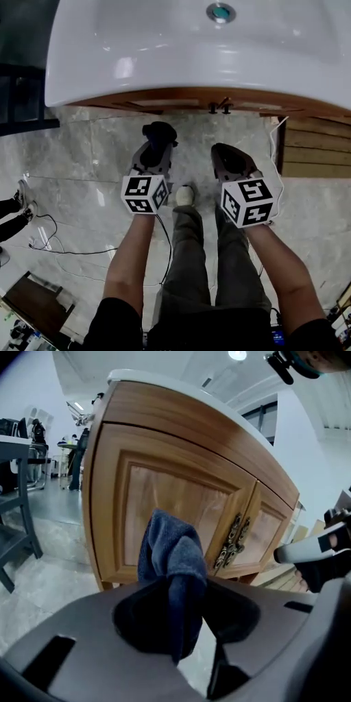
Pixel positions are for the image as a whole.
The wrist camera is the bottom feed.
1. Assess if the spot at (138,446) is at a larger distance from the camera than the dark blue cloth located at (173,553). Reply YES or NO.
YES
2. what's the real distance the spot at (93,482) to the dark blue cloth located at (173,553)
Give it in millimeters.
140 millimeters
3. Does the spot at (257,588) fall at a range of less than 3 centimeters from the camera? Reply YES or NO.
NO
